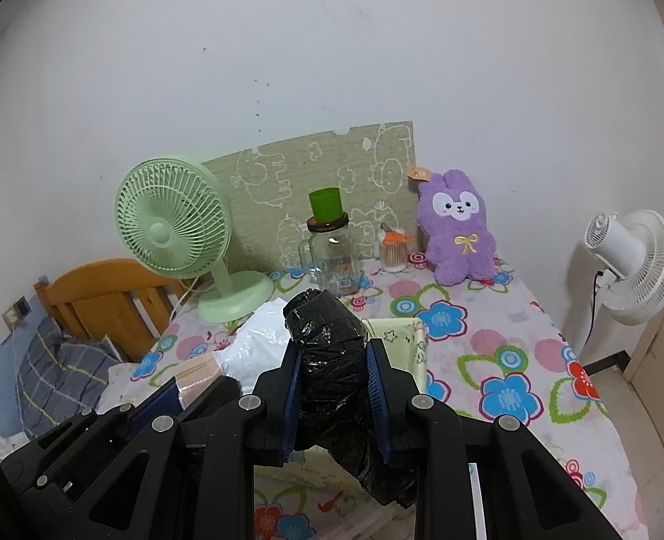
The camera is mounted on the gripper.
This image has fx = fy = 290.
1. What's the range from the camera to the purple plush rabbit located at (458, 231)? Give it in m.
0.464 m
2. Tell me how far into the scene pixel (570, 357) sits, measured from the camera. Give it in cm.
27.3 cm
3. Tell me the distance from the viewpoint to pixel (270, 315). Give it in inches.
6.1 in
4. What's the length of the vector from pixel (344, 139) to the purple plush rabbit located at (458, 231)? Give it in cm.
28.0 cm
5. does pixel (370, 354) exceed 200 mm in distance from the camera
No
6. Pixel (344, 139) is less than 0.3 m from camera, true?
No
